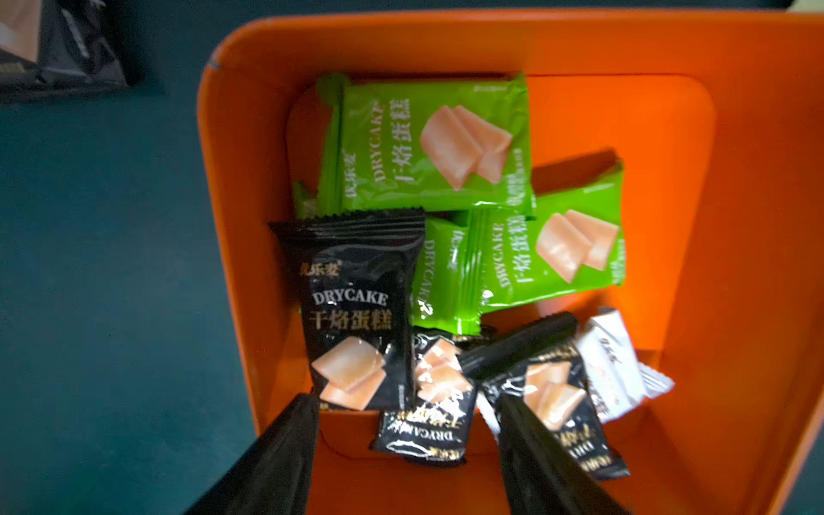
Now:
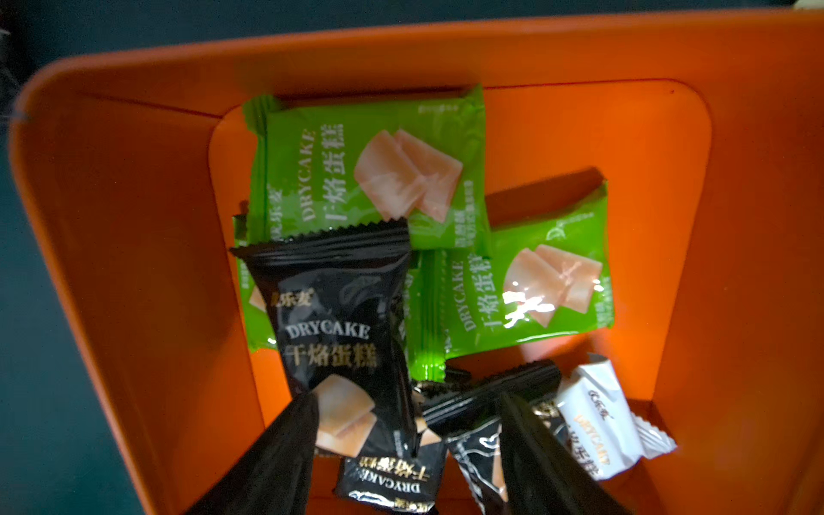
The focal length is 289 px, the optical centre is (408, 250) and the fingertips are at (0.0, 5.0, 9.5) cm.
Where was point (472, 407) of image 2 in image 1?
[500, 356]
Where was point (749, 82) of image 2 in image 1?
[751, 79]
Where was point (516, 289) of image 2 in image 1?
[546, 249]
